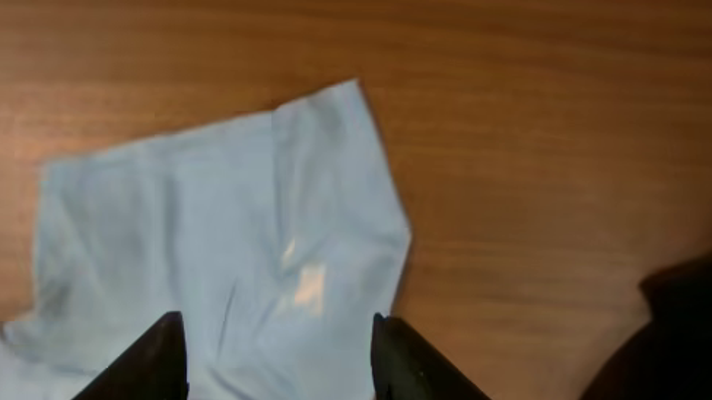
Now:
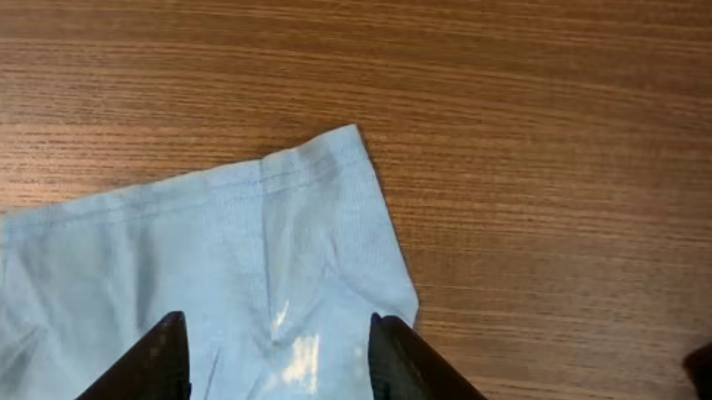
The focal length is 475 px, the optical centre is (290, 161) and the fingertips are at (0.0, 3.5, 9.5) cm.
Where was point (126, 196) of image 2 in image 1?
[152, 145]
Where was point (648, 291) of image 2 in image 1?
[610, 225]
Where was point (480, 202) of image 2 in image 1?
[466, 149]
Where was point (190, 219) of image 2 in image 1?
[210, 165]
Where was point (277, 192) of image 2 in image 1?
[287, 140]
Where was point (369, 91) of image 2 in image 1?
[367, 49]
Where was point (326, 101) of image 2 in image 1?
[330, 58]
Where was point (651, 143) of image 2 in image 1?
[618, 96]
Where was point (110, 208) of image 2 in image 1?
[138, 156]
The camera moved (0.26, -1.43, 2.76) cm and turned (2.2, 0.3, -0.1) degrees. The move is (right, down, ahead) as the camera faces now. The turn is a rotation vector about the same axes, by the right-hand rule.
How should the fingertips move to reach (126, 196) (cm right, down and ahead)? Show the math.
In image 1: (152, 145)
Lens distortion: small
With the camera's turn undone = (152, 145) rotated by (-2.2, -0.3, 0.1) degrees = (149, 163)
Shift in y = 163 − 196 = -33 px
Pixels from centre = 163 − 161 = 2 px
Depth = (focal length × move down − pixels from centre × move ahead) / shift = (475 × (-1.43) − 2 × 2.76) / (-33) = (-679.25 − 5.52) / (-33) = -684.77 / (-33) = 20.8 cm
Right of the camera = (x − centre x) × depth / focal length = (126 − 290) × 20.8 / 475 = -7.2 cm
Down from the camera = (y − centre y) × depth / focal length = (196 − 161) × 20.8 / 475 = 1.5 cm
From the fingertips = (right, down, depth) − fingertips = (-7.2, 1.5, 20.8) − (0.0, 3.5, 9.5) = (-7.2, -2.0, 11.3) cm
Would closing now pinch that exact spot? no
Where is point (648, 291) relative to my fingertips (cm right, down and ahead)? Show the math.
In image 1: (610, 225)
Lens distortion: small
With the camera's turn undone = (610, 225) rotated by (-2.2, -0.3, 0.1) degrees = (608, 244)
Shift in y = 244 − 291 = -47 px
Pixels from centre = 244 − 161 = 83 px
Depth = (focal length × move down − pixels from centre × move ahead) / shift = (475 × (-1.43) − 83 × 2.76) / (-47) = (-679.25 − 229.08) / (-47) = -908.33 / (-47) = 19.3 cm
Right of the camera ≈ 14.8 cm
Down from the camera ≈ 5.3 cm
From the fingertips = (right, down, depth) − fingertips = (14.8, 5.3, 19.3) − (0.0, 3.5, 9.5) = (14.8, 1.8, 9.8) cm
Would closing now pinch that exact spot? no
